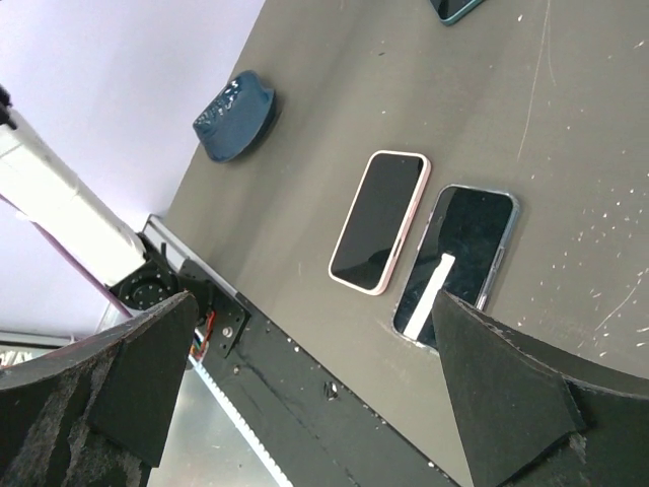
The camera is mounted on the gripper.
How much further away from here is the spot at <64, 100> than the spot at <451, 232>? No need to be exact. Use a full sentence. The front-to-back separation from the spot at <451, 232> back to the spot at <64, 100> is 28 cm.
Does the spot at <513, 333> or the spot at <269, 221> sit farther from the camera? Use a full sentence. Ranking the spot at <513, 333> and the spot at <269, 221> by depth, the farther comes out as the spot at <269, 221>.
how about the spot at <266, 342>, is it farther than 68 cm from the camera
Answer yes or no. no
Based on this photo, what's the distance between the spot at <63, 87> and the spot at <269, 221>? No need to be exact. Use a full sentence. From the spot at <63, 87> to the spot at <269, 221> it is 42 cm.
